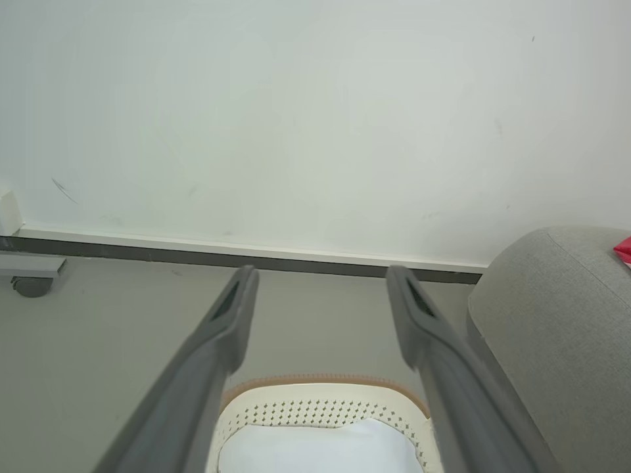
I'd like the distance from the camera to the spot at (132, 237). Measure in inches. 28.6 inches
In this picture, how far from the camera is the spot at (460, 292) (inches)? 35.0 inches
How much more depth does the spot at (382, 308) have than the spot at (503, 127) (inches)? 4.1 inches
